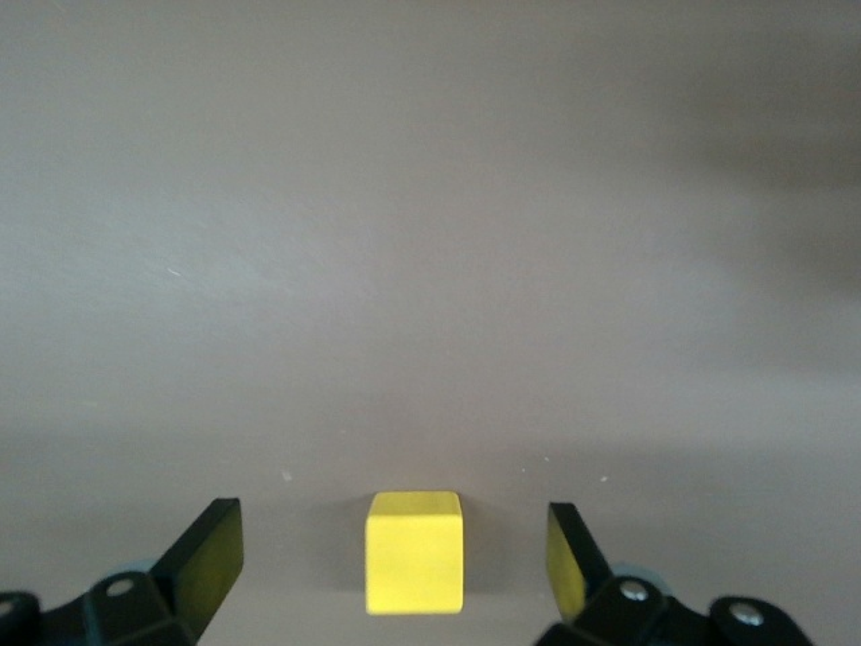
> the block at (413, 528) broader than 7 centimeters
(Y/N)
N
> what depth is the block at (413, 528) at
roughly 267 millimeters
